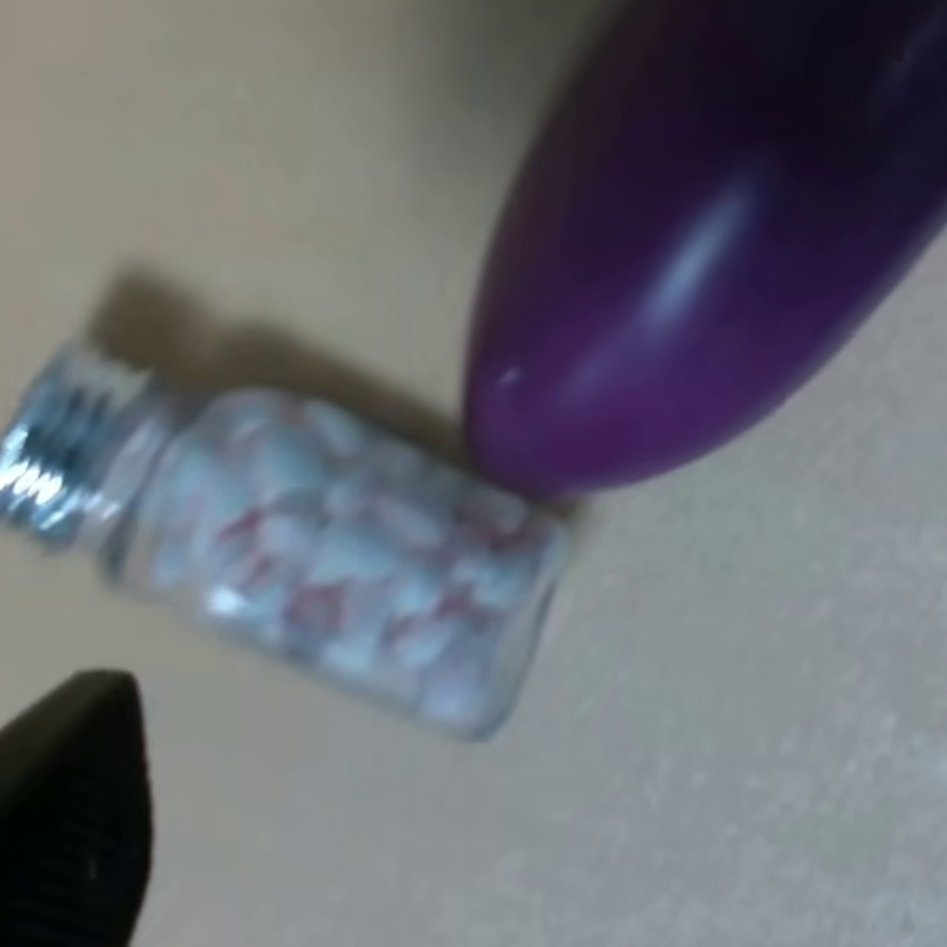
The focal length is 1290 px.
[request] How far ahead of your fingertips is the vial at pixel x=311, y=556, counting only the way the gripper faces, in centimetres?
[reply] approximately 6.7 centimetres
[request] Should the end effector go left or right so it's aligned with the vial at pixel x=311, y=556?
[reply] left
